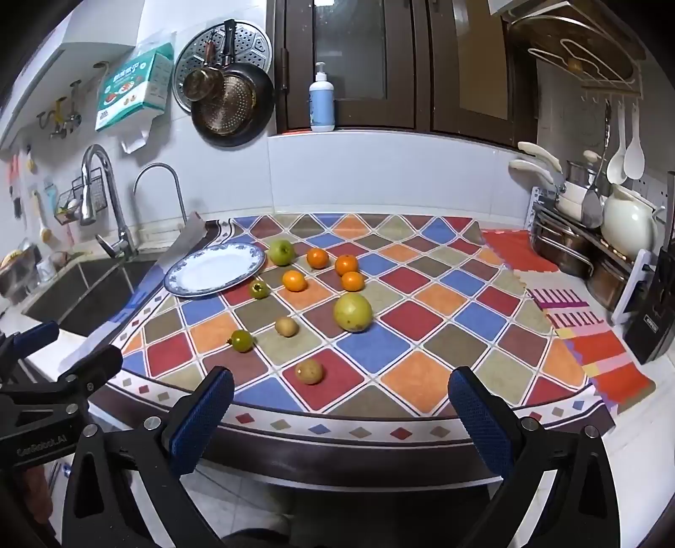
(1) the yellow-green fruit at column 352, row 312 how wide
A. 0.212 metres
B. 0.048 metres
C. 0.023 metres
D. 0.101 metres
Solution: B.
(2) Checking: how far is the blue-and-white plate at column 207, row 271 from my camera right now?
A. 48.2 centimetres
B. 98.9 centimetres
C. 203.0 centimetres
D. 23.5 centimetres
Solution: A.
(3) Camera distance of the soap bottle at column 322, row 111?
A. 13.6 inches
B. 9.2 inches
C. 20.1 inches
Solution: C.
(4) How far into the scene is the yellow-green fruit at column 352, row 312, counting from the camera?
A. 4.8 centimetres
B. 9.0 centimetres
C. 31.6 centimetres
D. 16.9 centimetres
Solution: C.
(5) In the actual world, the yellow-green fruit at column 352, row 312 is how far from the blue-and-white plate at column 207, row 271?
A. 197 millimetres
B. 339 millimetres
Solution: B.
